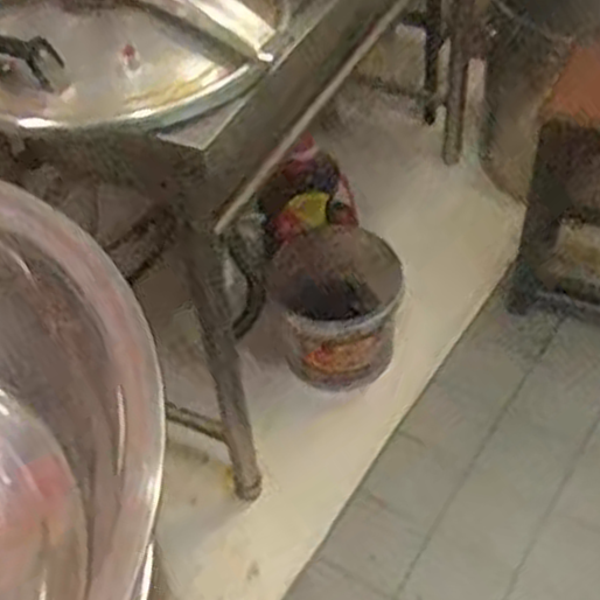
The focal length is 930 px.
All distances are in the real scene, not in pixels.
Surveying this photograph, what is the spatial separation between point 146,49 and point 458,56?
1250 mm

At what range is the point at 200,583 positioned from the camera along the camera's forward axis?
5.085 ft

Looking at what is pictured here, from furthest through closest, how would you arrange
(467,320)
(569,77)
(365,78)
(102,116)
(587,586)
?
(365,78), (467,320), (569,77), (587,586), (102,116)

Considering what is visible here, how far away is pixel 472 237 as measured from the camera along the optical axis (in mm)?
1985

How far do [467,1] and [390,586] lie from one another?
126.6cm

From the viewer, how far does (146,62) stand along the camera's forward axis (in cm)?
104.8

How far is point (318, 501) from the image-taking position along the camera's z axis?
163.5 cm

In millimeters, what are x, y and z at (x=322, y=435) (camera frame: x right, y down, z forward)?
(43, 253, 1720)

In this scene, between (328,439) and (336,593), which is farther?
(328,439)

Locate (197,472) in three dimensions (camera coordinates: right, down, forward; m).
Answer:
(-0.182, 0.308, 1.663)

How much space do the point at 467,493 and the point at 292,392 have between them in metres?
0.373

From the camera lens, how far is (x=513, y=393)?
1777mm

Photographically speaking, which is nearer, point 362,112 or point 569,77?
point 569,77

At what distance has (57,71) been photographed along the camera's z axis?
41.83 inches

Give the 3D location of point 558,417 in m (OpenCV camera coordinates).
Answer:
(0.489, 0.222, 1.732)

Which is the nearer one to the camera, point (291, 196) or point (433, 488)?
point (433, 488)

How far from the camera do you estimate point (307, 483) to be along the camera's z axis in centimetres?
166.0

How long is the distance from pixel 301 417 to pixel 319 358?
11.6cm

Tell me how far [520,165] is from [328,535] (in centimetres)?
115.9

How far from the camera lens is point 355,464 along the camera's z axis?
1.674 meters

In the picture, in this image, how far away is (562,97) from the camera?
170.6 cm

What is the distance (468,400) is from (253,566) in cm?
51.4

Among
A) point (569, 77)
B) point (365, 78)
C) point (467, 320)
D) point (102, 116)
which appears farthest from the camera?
point (365, 78)
